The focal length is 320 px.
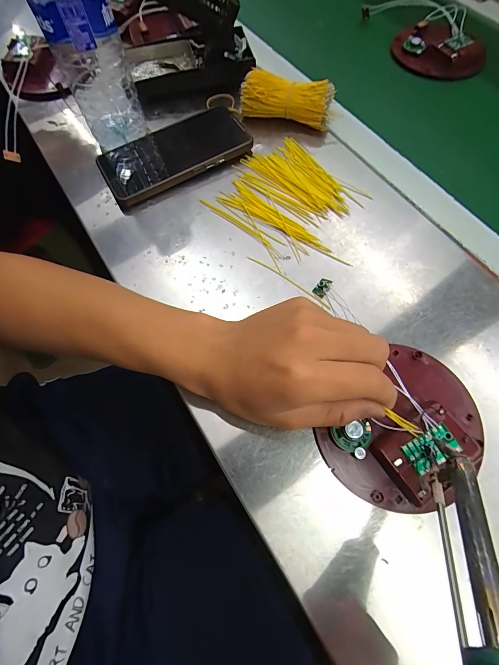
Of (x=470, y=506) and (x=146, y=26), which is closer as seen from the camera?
(x=470, y=506)

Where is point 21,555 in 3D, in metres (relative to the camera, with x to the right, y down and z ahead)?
(-0.197, 0.193, 0.274)

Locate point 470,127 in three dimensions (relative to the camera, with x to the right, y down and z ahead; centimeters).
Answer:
(42.7, -39.7, 61.4)

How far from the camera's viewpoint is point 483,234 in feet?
1.006

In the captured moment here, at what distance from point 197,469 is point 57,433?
0.165 metres

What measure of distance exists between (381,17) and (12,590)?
779 mm

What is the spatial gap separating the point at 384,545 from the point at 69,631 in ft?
1.031

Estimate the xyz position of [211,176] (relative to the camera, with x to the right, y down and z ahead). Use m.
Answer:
(-0.042, -0.173, 0.353)

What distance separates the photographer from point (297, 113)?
14.22 inches

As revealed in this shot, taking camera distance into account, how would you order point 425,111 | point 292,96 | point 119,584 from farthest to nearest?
1. point 425,111
2. point 292,96
3. point 119,584

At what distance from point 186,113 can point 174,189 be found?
0.388ft

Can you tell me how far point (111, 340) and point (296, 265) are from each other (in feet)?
0.581

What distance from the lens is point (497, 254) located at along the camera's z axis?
0.301 meters

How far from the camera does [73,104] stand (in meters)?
0.434

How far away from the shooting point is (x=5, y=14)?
600 mm

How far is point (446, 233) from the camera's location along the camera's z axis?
31.5cm

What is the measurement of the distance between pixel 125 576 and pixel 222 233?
1.187 ft

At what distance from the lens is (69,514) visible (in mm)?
294

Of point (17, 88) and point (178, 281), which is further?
point (17, 88)

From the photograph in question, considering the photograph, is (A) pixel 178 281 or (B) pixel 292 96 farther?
(B) pixel 292 96

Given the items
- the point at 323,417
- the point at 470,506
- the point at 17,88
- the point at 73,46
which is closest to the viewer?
the point at 470,506

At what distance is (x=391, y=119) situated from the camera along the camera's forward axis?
24.81 inches

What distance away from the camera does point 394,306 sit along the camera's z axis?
0.282 m
